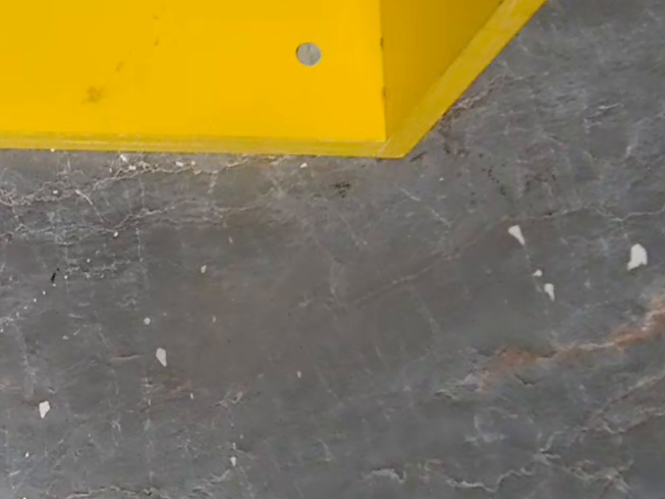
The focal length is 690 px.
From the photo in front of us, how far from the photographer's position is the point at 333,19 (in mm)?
318

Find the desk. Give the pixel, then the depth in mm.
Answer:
(308,445), 271 mm

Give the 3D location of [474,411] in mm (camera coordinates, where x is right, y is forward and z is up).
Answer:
(51, 297, -60)

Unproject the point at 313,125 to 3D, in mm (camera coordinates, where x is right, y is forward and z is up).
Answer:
(-11, 301, 46)

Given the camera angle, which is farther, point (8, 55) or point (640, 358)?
point (640, 358)

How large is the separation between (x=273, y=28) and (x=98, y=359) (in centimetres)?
14.8

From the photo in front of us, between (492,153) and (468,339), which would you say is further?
(492,153)

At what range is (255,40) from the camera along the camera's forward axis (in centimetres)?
30.5

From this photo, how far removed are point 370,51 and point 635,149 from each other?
0.385 ft

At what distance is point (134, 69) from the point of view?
0.285 m

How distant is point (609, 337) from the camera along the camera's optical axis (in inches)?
12.74

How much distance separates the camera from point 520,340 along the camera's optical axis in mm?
312

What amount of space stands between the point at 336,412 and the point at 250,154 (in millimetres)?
105

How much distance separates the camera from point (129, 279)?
269mm

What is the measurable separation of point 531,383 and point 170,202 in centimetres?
15.7

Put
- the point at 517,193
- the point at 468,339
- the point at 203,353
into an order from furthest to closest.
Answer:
1. the point at 517,193
2. the point at 468,339
3. the point at 203,353

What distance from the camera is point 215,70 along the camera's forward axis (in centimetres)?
29.6

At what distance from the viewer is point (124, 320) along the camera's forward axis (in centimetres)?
26.3
